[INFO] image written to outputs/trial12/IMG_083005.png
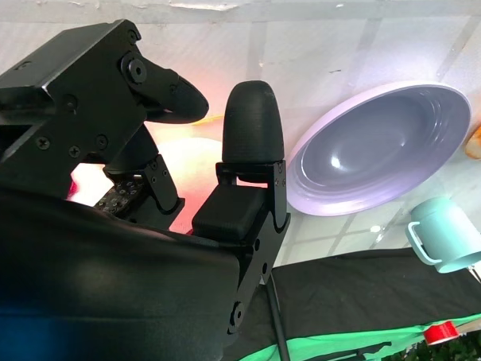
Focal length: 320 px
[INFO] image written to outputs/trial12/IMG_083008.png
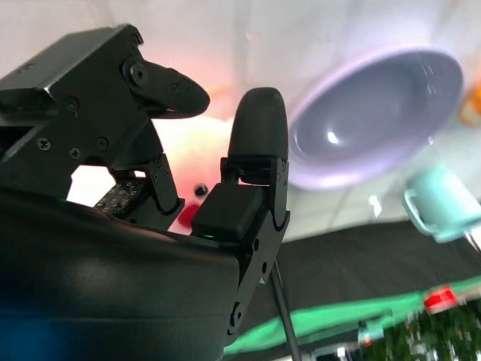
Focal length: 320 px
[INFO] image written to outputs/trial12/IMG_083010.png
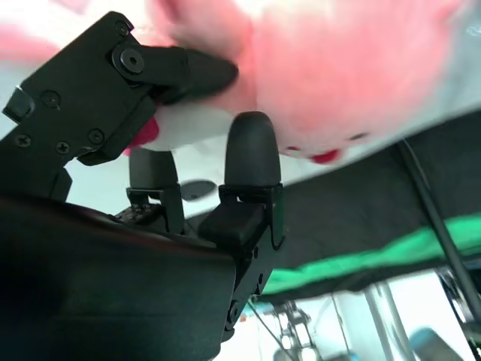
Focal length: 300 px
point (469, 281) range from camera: 16.7 inches
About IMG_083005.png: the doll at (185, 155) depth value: 11.4 inches
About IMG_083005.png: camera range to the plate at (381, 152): 13.5 inches
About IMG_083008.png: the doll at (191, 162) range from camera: 12.9 inches
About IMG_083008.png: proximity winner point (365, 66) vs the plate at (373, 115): Point (365, 66)
